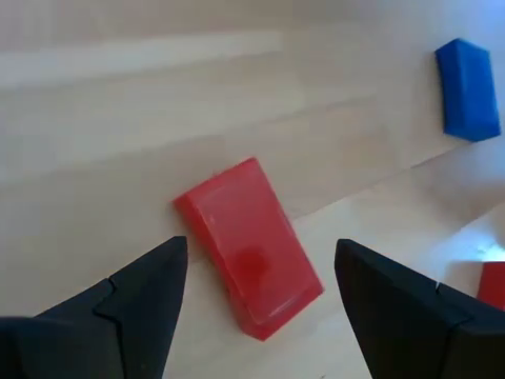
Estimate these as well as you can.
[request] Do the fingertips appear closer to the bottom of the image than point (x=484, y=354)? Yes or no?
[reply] No.
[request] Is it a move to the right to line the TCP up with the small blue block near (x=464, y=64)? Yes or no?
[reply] Yes.
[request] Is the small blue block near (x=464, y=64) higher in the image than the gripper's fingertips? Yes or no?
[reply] Yes.
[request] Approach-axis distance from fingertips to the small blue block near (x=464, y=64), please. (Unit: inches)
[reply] Around 5 inches.
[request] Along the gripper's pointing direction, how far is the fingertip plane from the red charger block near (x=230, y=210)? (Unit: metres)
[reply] Around 0.02 metres.
